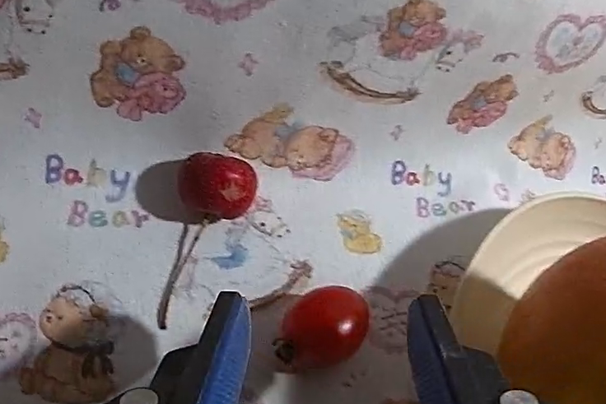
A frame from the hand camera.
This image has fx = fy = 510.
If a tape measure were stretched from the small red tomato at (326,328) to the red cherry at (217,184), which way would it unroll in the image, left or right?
left

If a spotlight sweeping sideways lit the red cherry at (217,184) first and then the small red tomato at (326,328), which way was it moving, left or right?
right

